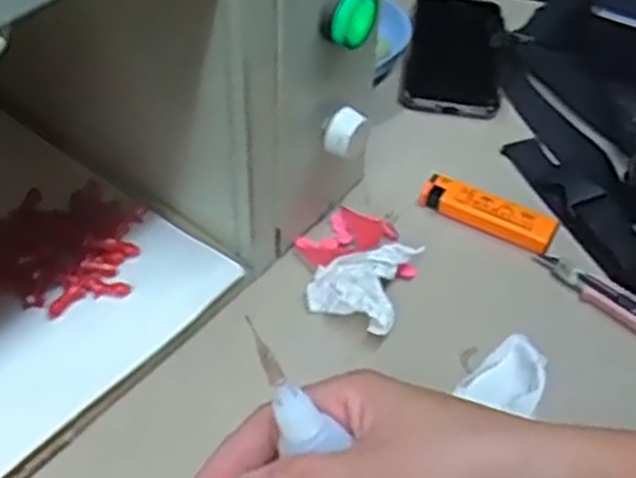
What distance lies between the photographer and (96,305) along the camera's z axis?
424mm

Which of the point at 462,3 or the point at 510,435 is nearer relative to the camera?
the point at 510,435

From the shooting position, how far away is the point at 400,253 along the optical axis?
1.490ft

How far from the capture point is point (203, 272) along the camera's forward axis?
0.439 metres

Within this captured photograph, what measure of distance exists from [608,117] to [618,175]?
2.64 inches

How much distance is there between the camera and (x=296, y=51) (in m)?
0.433

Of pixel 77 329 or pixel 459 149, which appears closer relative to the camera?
pixel 77 329

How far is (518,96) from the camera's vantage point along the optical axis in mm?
582

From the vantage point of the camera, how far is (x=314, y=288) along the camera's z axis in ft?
1.475

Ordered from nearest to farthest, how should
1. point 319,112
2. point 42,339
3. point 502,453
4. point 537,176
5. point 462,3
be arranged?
point 502,453
point 42,339
point 319,112
point 537,176
point 462,3

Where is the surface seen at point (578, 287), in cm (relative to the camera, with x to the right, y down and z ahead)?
(14.5, 2.7, 46.5)

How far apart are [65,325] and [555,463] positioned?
0.792ft

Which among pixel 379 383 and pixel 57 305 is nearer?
pixel 379 383

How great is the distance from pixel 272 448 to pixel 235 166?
14.4 cm

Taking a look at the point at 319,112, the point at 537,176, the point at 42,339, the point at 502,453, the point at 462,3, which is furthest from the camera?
the point at 462,3

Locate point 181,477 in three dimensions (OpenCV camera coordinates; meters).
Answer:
(-0.063, 0.110, 0.383)

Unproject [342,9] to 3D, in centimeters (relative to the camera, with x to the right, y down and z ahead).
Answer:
(1.1, -10.6, 38.3)

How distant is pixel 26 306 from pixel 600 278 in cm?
30.9

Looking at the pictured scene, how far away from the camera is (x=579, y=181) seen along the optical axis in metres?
0.513

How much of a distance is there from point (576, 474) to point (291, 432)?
10.9cm

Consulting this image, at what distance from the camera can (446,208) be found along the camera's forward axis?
1.635 feet

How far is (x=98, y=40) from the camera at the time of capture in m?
0.436

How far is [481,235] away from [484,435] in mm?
194
